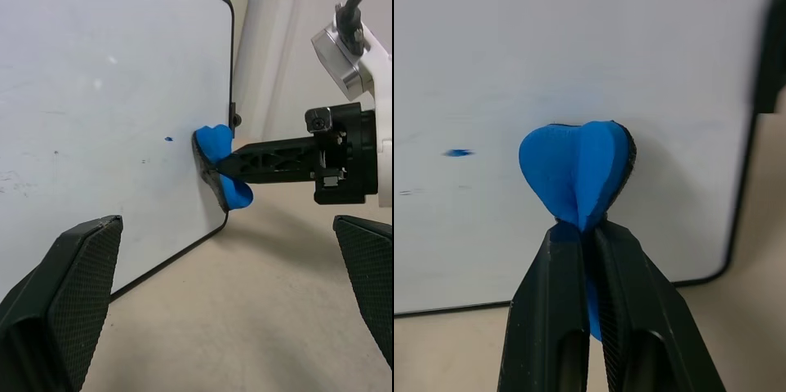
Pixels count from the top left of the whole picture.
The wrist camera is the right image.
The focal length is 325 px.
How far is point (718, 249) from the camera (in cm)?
13.8
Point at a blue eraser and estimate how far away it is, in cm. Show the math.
Location: (575, 165)
Edges: (546, 206), (597, 121)
Size in pixels = sqrt((597 - 546)^2 + (206 - 121)^2) = 99 px
True size ≈ 2.9 cm
Depth = focal length * true size / size in pixels = 325 * 2.9 / 99 = 9.5 cm
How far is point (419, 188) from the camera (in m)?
0.12
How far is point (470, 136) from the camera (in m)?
0.11
